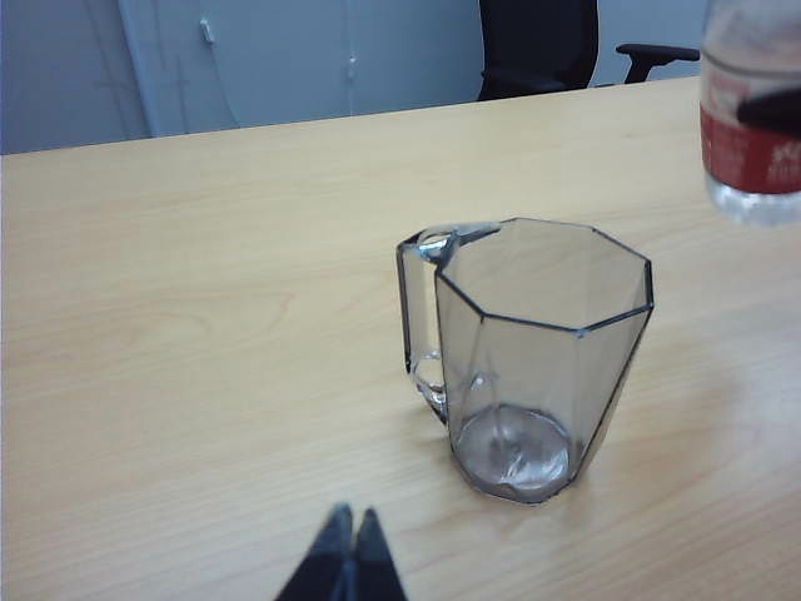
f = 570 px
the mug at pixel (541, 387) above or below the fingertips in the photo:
above
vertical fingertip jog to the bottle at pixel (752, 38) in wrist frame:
up: 2 inches
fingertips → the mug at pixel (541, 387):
5 inches
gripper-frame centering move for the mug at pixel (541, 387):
right: 2 inches, down: 2 inches
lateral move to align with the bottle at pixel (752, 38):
right: 6 inches
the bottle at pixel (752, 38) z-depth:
10 inches
